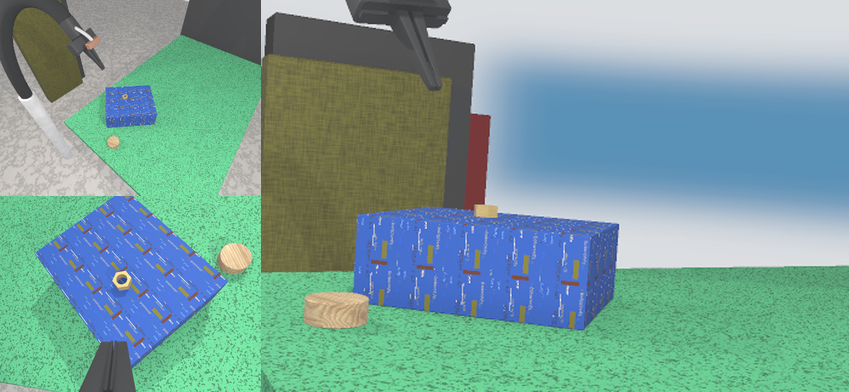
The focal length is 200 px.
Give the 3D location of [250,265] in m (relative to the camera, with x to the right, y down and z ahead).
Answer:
(0.243, -0.058, 0.401)

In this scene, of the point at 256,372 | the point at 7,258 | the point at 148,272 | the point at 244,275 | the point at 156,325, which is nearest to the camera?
the point at 156,325

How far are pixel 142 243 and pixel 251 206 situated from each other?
0.977ft

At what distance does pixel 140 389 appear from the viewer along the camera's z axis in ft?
1.146

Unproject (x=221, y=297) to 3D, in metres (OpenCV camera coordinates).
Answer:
(0.177, 0.008, 0.386)

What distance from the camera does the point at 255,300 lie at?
1.237 ft

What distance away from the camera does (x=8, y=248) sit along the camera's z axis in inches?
18.99

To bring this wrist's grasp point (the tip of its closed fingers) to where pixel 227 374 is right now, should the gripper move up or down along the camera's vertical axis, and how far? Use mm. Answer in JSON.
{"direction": "down", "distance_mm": 103}

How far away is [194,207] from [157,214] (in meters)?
0.087

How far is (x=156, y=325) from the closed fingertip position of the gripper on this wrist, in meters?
0.164

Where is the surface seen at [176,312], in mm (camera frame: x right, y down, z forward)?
(67, 27, 291)

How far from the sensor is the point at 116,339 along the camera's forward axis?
287mm

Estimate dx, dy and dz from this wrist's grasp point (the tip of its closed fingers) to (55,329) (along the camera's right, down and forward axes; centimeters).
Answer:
(-14.2, 3.6, 27.1)

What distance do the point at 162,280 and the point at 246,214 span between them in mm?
289

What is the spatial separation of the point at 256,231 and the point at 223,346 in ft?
0.843

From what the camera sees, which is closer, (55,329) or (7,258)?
(55,329)

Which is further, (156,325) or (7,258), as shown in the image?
(7,258)

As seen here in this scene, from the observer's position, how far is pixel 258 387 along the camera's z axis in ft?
1.085

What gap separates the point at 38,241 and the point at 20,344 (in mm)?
241

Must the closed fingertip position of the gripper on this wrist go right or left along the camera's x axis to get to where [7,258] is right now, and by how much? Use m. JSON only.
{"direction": "left", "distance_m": 0.282}

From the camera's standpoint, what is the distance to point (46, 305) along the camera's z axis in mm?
422

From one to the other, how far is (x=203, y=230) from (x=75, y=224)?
0.893ft

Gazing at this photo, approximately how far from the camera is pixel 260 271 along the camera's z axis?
15.51 inches

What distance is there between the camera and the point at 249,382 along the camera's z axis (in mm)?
334

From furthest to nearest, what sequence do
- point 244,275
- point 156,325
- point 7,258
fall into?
1. point 7,258
2. point 244,275
3. point 156,325

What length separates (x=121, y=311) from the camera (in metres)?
0.300
